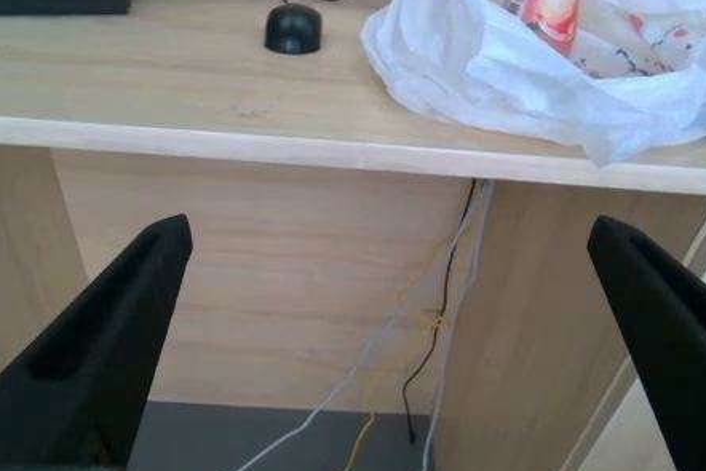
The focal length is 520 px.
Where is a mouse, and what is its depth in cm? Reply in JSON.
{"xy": [289, 32], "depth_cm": 45.6}
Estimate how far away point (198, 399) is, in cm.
125.2
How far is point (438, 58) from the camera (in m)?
0.336
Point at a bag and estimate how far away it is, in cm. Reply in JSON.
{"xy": [464, 64], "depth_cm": 30.0}
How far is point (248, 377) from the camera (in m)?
1.193
